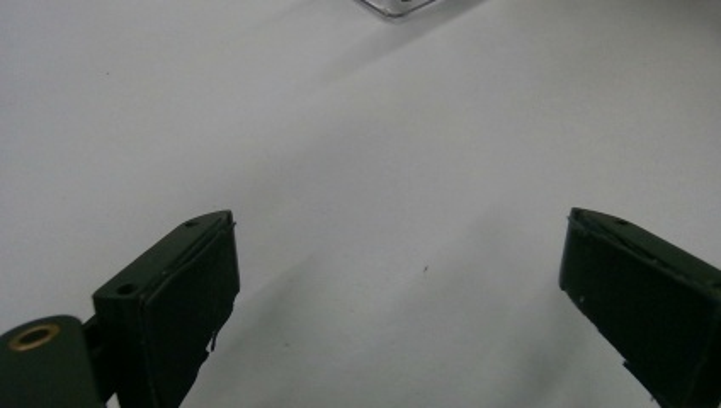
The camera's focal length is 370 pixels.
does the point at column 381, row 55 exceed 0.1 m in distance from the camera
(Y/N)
Y
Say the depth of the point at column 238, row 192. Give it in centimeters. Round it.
14 cm
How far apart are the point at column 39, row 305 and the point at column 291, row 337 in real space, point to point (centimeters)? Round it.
8 cm
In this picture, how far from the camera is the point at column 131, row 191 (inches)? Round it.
6 in
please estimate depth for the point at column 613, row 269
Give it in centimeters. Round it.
7 cm
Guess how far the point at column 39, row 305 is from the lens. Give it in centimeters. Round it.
12 cm
